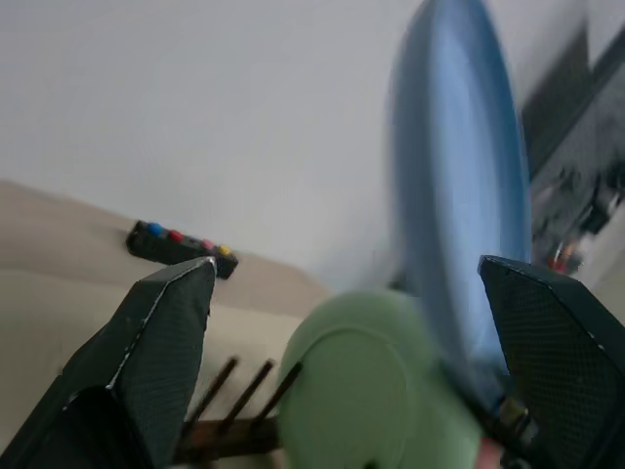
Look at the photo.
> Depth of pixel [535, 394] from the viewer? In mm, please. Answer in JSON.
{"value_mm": 78}
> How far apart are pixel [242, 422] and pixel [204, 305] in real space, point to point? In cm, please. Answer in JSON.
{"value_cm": 29.0}
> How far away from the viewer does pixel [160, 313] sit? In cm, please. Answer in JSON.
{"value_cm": 7.0}
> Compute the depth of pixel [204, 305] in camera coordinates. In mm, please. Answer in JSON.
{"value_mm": 95}
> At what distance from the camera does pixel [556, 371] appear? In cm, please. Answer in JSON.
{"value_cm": 7.2}
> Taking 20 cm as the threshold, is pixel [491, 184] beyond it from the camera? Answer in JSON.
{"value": true}
